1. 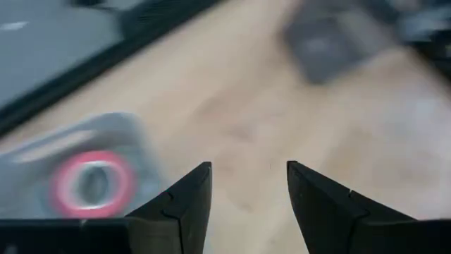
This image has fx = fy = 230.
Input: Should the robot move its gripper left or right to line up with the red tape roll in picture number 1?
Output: left
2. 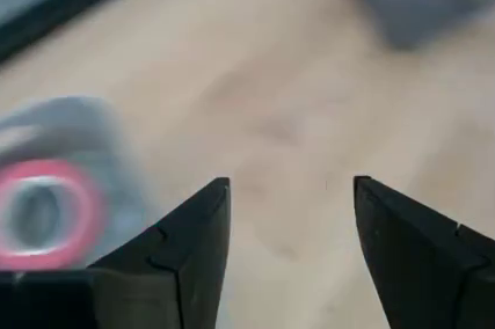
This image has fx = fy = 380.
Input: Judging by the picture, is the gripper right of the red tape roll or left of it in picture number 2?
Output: right
